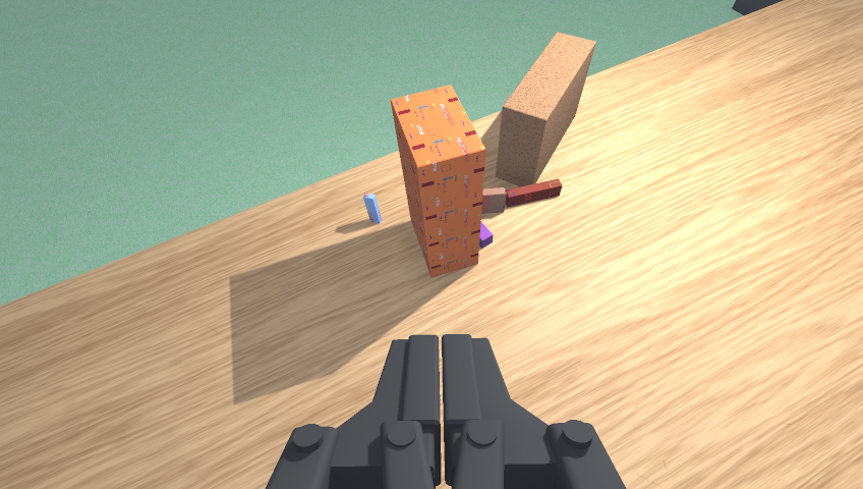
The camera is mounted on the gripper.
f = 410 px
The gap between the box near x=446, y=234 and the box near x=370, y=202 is 0.046 meters.
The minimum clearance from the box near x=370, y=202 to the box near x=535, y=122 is 0.199 meters.
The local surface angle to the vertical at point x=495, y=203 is 0°.
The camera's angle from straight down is 33°.
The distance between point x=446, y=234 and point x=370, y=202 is 0.149 meters.
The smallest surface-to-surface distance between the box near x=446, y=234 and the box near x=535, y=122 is 0.092 meters.
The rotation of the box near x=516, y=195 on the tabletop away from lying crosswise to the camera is 13°.
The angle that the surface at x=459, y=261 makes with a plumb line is 0°.
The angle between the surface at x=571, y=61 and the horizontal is 0°.
